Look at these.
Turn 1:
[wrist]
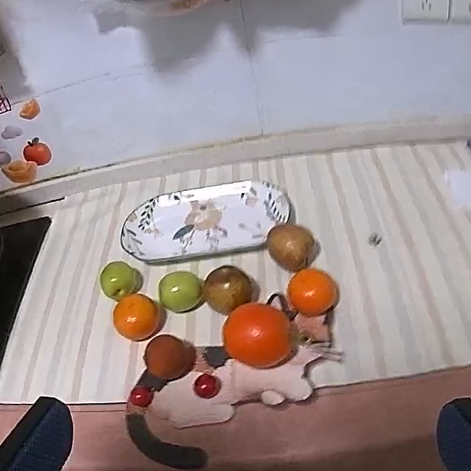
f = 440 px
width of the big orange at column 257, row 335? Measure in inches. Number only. 3.1
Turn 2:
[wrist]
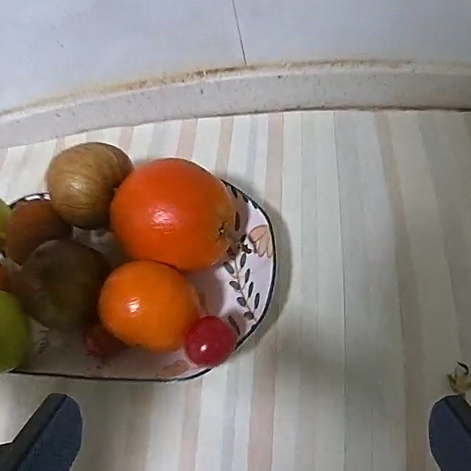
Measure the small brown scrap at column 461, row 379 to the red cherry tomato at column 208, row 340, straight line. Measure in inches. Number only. 6.3
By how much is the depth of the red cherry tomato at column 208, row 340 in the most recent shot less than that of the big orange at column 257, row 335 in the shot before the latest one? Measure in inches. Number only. 9.9
